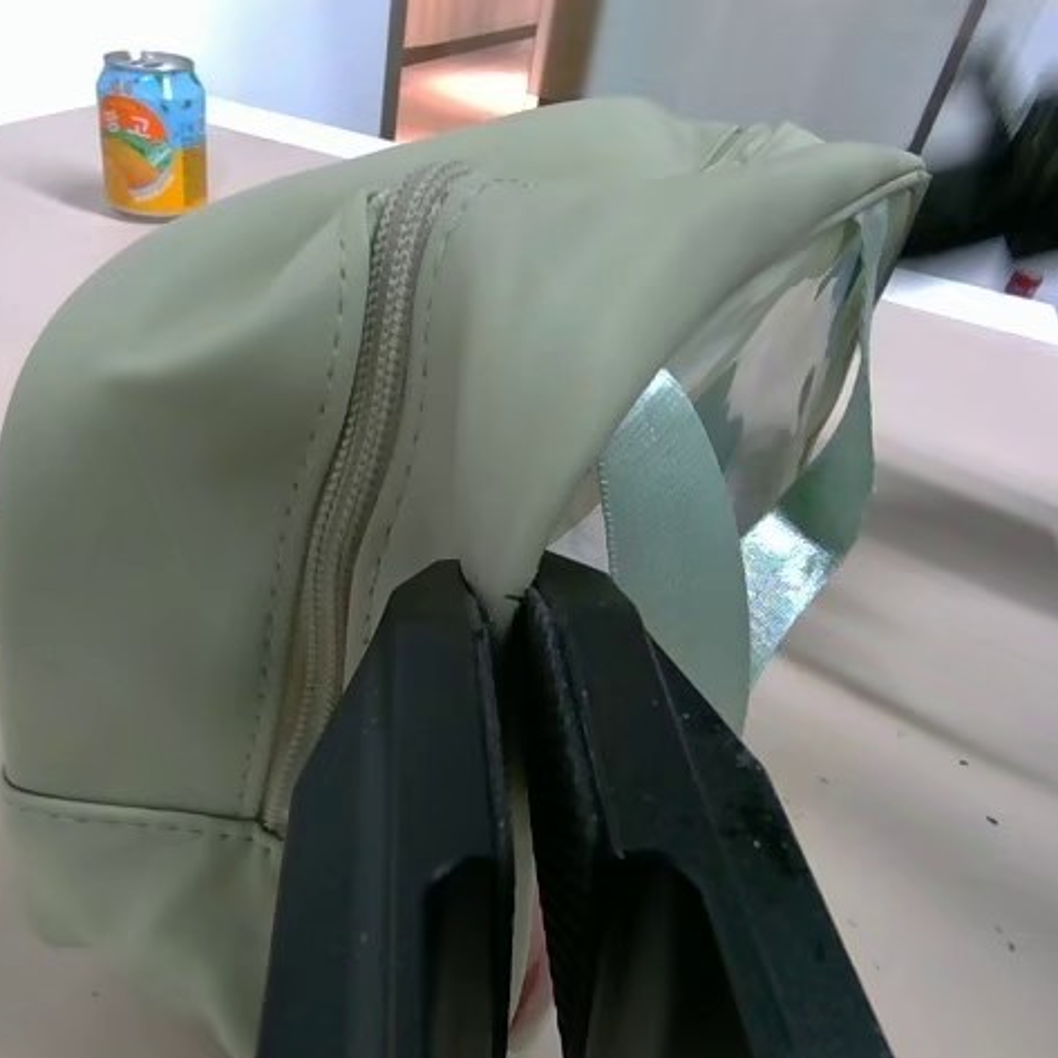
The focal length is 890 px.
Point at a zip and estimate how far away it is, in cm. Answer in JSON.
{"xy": [405, 211], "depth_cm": 10.4}
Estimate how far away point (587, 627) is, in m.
0.076
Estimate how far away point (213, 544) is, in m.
0.111
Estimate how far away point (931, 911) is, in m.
0.214
